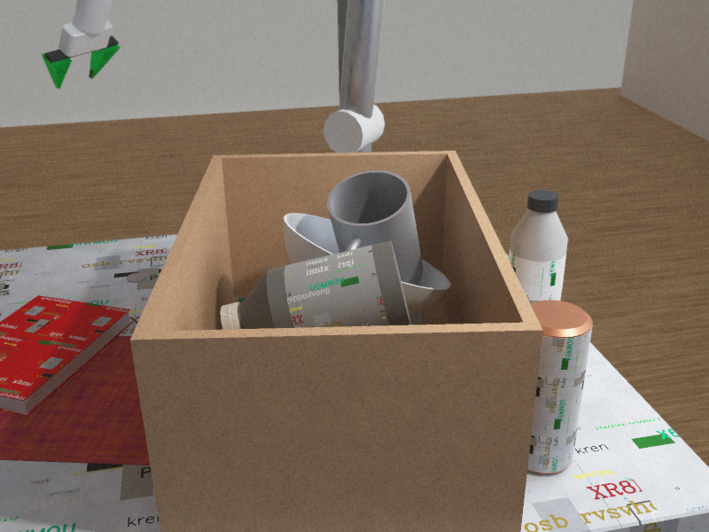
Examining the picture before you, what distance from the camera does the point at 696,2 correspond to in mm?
4430

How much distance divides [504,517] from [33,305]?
56.0 cm

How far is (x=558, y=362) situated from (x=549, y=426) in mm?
59

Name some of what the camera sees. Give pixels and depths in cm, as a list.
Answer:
- mug [372,206]: 75.1 cm
- bottle [326,293]: 56.1 cm

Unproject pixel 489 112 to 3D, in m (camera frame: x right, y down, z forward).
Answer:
(0.885, -1.006, 5.039)

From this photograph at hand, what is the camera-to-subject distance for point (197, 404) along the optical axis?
0.51 m

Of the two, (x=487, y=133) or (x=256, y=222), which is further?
(x=487, y=133)

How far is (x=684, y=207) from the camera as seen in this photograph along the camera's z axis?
3479mm

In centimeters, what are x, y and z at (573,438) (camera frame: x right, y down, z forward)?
(17.3, 13.6, 60.8)

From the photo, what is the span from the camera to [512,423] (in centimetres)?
51.9

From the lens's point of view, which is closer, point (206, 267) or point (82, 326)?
point (206, 267)

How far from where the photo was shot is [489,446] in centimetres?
52.7

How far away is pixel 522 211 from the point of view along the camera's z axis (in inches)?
136.31

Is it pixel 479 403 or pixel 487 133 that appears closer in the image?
pixel 479 403

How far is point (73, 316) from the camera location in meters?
0.82

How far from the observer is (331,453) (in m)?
0.53

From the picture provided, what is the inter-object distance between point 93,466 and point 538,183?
3409 millimetres

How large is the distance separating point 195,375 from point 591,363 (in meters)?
0.43
